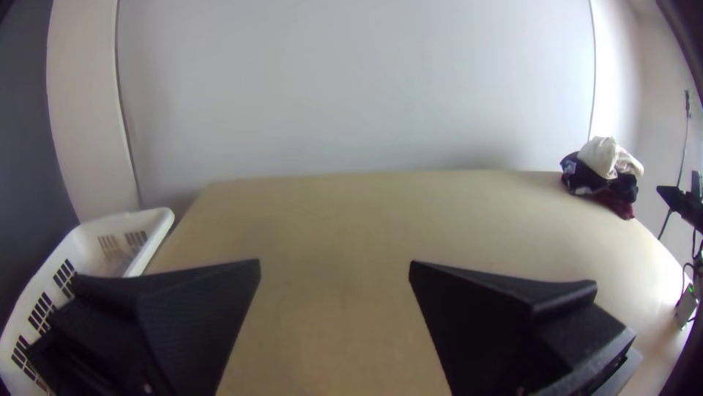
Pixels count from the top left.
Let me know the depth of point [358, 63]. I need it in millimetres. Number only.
565
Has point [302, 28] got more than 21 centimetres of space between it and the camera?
Yes.
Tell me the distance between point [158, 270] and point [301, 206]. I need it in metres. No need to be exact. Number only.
0.27
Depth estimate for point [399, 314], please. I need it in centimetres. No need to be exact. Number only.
24
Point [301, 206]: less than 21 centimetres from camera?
No.
